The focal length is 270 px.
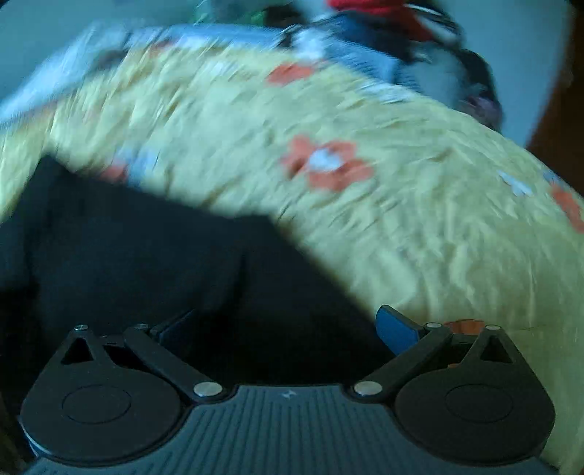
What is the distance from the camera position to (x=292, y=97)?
1.169 feet

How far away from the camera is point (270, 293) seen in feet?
0.429

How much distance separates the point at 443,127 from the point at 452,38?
5.112ft

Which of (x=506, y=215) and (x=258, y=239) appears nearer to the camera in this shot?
(x=258, y=239)

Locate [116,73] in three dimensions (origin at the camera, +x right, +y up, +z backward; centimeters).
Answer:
(-43.8, 43.1, -47.3)

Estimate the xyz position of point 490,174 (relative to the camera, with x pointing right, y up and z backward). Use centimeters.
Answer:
(25.6, 9.1, -27.3)

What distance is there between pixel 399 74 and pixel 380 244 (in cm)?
75.7

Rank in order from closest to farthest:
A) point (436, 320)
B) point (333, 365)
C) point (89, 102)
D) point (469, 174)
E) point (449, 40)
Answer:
point (333, 365), point (436, 320), point (469, 174), point (89, 102), point (449, 40)

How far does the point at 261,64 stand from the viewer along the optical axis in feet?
1.538

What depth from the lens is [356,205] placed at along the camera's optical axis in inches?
8.49

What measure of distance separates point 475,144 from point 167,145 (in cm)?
42.5

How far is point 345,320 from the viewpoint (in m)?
0.133

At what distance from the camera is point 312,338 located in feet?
0.401

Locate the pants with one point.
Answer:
(146, 262)

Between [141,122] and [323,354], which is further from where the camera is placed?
[141,122]

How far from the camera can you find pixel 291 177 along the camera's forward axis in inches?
9.21

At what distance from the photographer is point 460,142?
1.049 feet

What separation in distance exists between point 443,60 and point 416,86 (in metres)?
1.018
